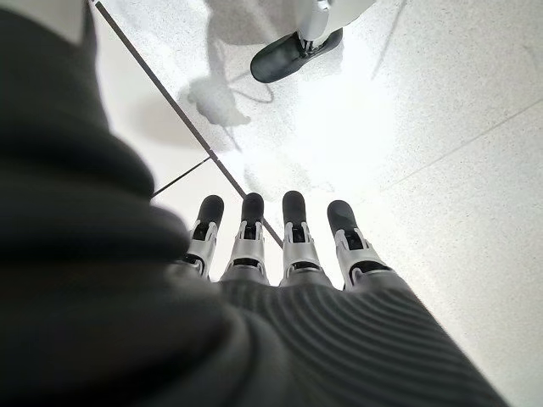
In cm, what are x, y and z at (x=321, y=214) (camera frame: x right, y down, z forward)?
(16.2, 2.2, 56.9)

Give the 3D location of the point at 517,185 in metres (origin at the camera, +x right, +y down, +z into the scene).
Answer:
(0.543, -0.041, 0.504)

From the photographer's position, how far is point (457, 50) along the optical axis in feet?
1.454

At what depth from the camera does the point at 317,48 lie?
0.438 metres

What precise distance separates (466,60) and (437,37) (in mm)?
68

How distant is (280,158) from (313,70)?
0.583 ft

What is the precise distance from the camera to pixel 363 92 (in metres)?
0.487

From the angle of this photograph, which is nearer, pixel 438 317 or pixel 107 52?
pixel 107 52

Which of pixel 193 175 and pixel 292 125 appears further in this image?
pixel 292 125

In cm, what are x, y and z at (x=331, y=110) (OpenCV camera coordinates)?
(16.1, -18.9, 50.3)

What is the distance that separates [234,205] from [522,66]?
57.4 cm

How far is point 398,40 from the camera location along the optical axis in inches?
17.76

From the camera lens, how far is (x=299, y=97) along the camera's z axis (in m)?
0.502

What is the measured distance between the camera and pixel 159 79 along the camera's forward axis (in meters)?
0.515

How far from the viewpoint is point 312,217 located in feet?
1.881

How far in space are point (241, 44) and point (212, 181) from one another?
0.279 m

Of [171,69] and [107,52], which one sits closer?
[107,52]

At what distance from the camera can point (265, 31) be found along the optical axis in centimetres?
47.4

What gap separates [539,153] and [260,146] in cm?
54.8

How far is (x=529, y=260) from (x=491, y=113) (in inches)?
13.97

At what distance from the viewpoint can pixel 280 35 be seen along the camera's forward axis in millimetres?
473
